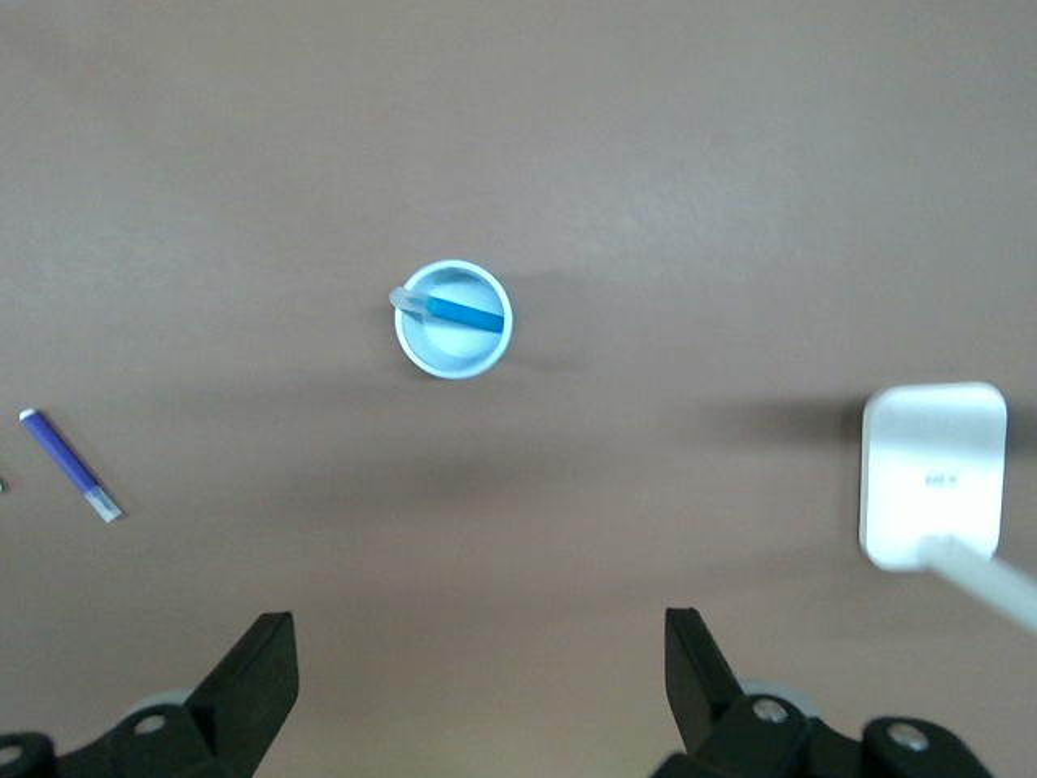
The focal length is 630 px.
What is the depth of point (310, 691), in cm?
64.6
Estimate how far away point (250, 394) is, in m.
0.596
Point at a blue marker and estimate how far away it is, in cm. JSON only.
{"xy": [34, 420], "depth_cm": 59.8}
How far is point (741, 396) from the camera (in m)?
0.575
